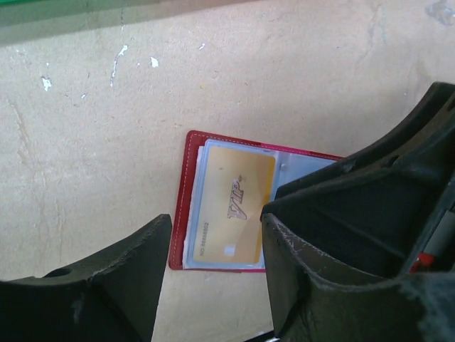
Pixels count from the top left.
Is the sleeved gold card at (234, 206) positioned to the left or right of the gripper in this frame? right
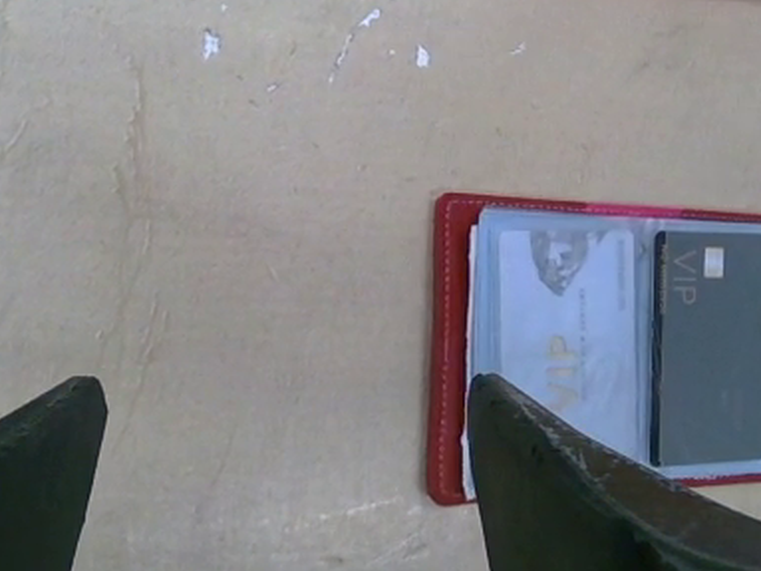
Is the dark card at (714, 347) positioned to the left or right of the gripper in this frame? right
